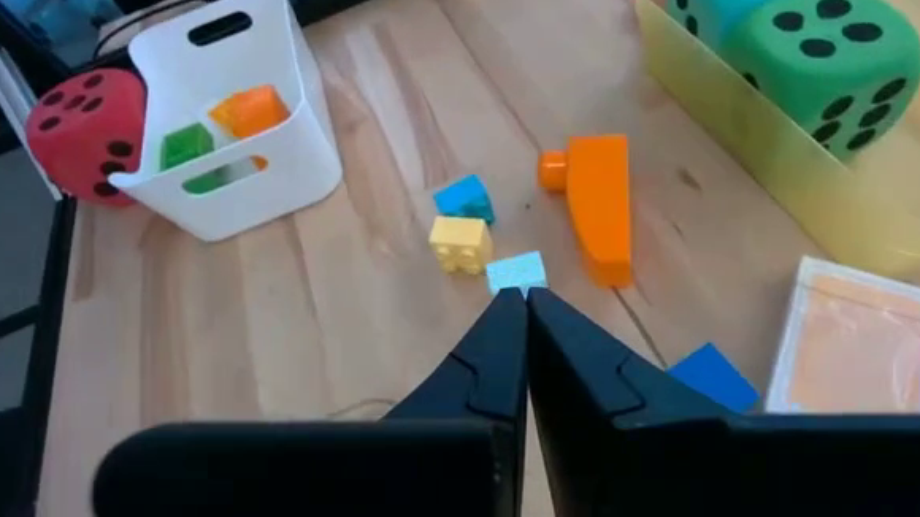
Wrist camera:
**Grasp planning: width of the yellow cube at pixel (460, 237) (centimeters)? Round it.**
Looks like 4 cm.

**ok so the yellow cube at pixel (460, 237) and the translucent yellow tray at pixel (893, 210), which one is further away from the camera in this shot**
The yellow cube.

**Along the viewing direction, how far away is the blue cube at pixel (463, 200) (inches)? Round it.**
Close to 13 in.

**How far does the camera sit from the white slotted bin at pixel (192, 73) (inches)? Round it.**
Looks like 18 in.

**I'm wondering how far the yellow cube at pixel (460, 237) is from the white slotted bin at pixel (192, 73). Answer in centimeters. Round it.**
Looks like 33 cm.

